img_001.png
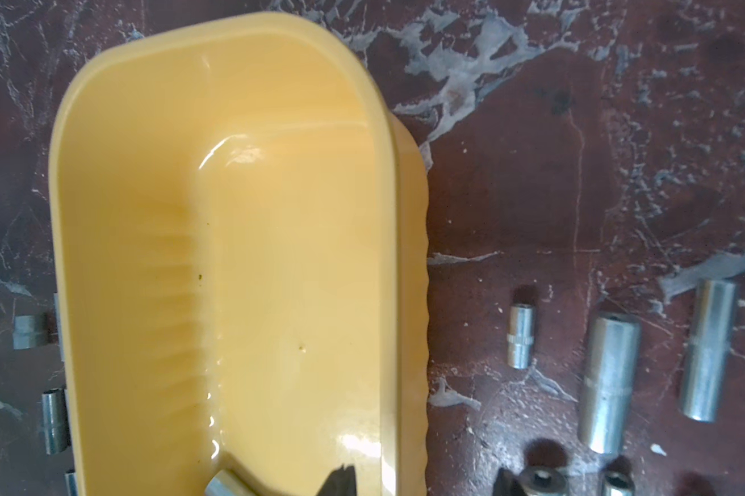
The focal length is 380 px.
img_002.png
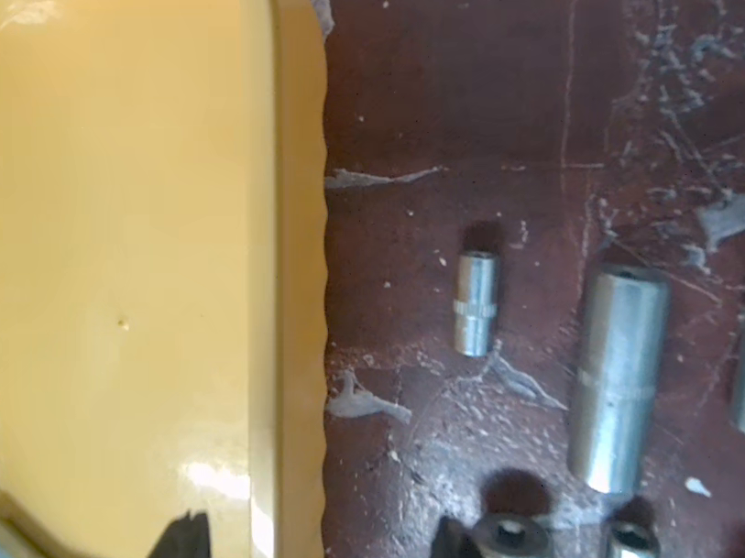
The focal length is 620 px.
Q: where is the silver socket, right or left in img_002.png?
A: right
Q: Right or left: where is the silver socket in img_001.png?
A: right
